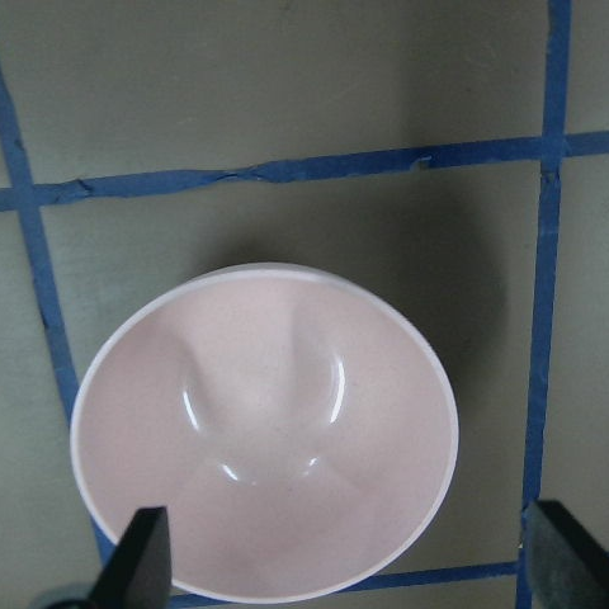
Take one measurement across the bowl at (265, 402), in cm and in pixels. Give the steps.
Physical size ≈ 14.8 cm
Edges: (118, 328), (414, 539)
Apparent size = √((414 - 118)² + (539 - 328)²) = 364 px
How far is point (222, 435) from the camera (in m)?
0.296
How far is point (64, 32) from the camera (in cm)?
23.7
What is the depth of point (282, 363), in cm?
28.7
